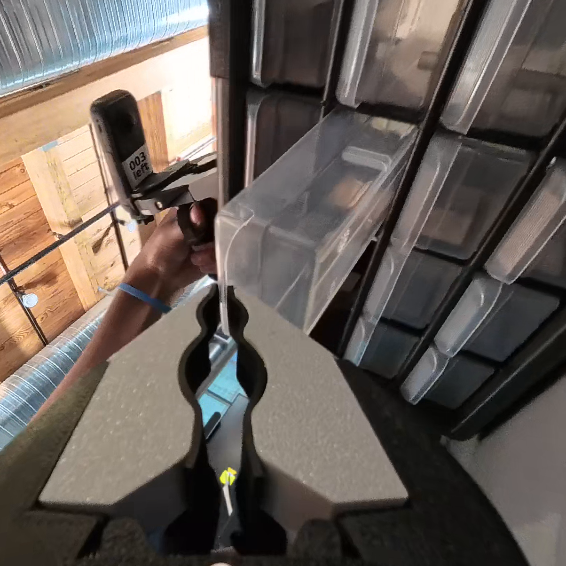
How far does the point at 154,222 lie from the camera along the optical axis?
169.17 inches

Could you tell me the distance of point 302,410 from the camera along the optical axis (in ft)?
0.263

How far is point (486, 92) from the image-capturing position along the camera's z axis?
170 millimetres

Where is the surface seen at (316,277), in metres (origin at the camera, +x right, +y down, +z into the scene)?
(0.010, -0.001, 0.134)

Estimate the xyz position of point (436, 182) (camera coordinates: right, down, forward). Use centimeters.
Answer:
(6.5, -4.2, 18.7)

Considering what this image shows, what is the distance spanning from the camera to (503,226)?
19.8 centimetres

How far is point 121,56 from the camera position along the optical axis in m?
2.710

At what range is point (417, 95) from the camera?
0.602ft

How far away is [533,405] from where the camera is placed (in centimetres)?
23.2

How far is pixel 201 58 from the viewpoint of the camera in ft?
10.870

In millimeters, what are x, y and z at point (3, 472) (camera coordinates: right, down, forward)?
(-51, 34, 58)

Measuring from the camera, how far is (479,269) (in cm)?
21.5
